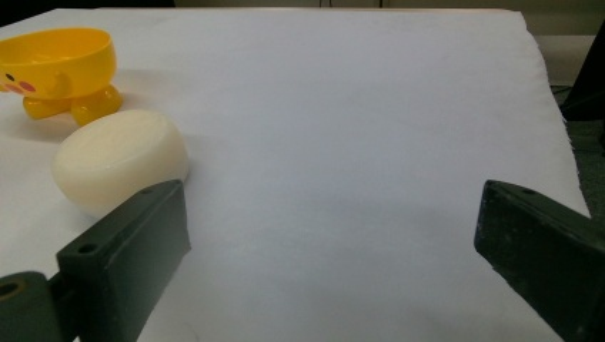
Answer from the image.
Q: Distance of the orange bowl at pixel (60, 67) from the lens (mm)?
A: 214 millimetres
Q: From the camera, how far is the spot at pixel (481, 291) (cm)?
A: 12.7 centimetres
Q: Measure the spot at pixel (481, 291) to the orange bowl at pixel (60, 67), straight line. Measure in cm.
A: 28.5 centimetres
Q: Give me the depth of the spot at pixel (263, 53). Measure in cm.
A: 32.7 centimetres
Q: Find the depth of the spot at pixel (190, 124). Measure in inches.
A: 9.4 inches
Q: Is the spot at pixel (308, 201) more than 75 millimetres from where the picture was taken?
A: yes
